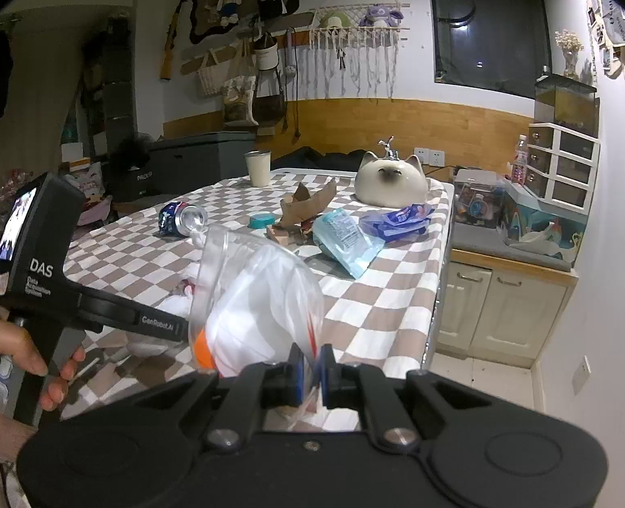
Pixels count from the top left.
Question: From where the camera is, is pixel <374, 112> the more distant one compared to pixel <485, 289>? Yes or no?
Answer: Yes.

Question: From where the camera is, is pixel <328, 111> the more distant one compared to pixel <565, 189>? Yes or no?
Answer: Yes.

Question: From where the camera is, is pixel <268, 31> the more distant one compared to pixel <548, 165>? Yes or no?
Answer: Yes.

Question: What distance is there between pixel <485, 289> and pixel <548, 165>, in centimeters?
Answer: As the crow flies, pixel <485, 289> to pixel <548, 165> is 55 centimeters.

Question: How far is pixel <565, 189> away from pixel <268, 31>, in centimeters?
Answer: The direct distance between pixel <565, 189> and pixel <268, 31> works out to 186 centimeters.

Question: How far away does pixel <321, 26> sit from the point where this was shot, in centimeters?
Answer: From the lens, pixel <321, 26> is about 140 centimeters away.

